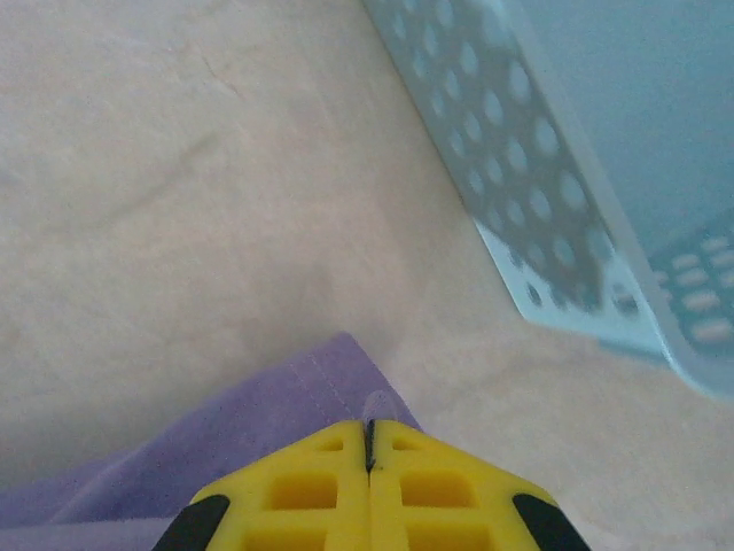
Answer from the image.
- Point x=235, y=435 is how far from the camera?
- It's roughly 16.0 cm from the lens.
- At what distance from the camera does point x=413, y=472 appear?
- I'd say 7.1 cm.
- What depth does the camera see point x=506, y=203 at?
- It's 14.4 cm away.
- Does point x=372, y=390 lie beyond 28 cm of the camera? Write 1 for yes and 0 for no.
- 0
